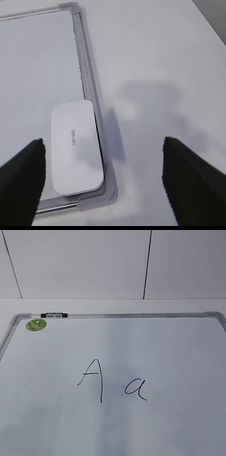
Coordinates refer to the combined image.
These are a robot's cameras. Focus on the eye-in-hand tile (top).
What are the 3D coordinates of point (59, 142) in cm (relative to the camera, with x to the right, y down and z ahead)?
(-6.9, 3.9, 29.8)

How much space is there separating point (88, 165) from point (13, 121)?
16.1 centimetres

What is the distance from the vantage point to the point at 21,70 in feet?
1.398

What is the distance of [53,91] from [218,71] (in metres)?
0.284

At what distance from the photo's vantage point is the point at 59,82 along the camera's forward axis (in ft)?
1.322

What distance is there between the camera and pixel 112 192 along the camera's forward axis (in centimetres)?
28.2

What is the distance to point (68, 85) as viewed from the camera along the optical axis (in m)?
0.397

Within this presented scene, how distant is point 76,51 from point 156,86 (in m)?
0.173

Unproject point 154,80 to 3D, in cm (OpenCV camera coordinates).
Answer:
(7.2, -5.7, 40.0)

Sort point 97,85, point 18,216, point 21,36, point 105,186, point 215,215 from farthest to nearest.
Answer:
point 21,36, point 97,85, point 105,186, point 18,216, point 215,215

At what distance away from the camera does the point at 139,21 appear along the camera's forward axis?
0.491 meters

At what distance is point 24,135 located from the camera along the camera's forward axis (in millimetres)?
348

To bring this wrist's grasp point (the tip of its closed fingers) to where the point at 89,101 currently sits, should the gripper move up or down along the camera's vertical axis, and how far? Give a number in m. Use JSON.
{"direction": "up", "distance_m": 0.038}

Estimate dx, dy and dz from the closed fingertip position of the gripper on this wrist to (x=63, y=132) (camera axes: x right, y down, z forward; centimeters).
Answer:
(-6.1, 0.5, 18.6)

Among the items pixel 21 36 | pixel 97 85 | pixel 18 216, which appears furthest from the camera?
pixel 21 36

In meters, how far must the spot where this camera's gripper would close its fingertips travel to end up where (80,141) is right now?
0.179

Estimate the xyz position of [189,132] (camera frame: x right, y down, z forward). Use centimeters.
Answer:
(11.1, 2.9, 34.1)

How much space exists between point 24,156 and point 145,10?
1.621ft

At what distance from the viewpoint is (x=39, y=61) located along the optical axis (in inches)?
17.13

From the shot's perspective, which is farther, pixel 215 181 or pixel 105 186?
pixel 105 186

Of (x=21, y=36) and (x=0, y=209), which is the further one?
(x=21, y=36)

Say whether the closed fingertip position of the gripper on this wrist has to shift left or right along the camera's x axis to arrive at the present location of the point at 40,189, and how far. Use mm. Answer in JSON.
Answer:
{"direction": "left", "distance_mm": 30}

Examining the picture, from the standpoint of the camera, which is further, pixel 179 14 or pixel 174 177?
pixel 179 14

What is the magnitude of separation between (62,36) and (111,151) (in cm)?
27.7

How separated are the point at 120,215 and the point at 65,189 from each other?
75 millimetres

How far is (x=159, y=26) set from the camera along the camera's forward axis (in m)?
0.479

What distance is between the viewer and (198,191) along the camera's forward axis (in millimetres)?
81
